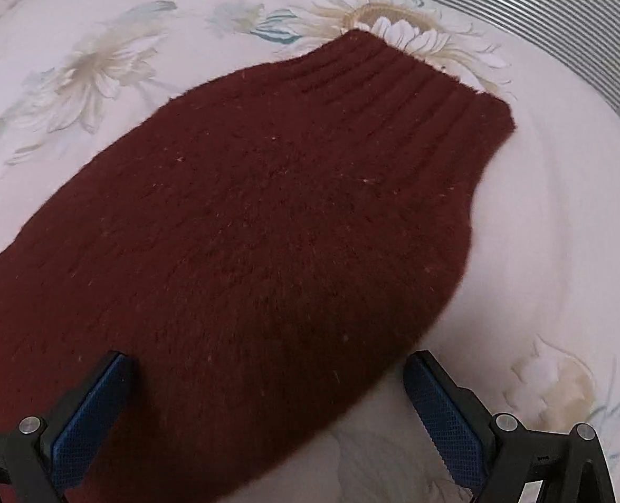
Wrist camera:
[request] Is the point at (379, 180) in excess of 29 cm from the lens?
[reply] nope
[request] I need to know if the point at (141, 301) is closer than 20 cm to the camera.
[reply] yep
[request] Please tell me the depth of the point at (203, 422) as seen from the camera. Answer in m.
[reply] It's about 0.098 m away.
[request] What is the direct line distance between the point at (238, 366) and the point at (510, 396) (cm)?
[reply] Around 10.4 cm.
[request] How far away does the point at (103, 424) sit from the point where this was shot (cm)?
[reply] The camera is 7.5 cm from the point at (103, 424).
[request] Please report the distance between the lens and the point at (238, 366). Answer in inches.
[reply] Estimated at 4.1 in.
